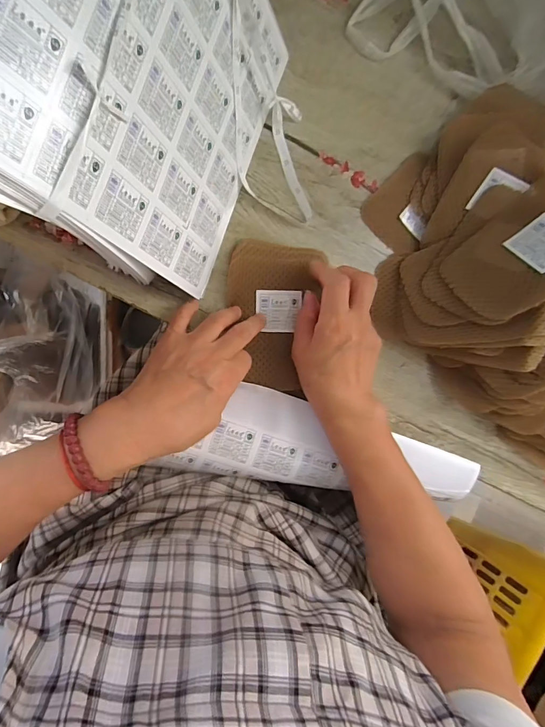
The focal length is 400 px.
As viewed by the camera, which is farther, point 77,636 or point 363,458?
point 363,458

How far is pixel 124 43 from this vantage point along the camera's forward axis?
9.28 inches

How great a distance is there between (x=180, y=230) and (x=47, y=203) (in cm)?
11.7

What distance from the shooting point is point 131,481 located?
385mm

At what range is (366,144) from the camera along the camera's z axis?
1.372ft

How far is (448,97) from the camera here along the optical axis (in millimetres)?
441

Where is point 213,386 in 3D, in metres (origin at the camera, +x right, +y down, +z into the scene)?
(-0.047, 0.018, 0.306)

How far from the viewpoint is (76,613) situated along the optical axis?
0.20 meters

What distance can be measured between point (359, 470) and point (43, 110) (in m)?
0.35

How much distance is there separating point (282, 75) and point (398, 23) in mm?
139

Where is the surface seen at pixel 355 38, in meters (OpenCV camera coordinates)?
(0.079, -0.324, 0.412)

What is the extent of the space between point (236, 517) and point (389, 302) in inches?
9.98

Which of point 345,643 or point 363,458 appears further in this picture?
point 363,458

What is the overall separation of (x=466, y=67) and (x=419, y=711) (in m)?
0.56

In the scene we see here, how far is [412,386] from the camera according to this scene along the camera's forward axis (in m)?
0.43

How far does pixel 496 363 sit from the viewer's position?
1.266ft

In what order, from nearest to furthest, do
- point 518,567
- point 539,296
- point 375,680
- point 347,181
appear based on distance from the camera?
point 375,680 → point 539,296 → point 347,181 → point 518,567

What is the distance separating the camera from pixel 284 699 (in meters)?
0.19

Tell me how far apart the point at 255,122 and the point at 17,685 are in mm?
439

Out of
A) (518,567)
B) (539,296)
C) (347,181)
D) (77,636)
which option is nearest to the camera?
(77,636)

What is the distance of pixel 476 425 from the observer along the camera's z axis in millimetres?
450

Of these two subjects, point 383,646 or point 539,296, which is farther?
point 539,296

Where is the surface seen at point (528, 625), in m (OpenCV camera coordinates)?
(0.396, 0.413, 0.671)
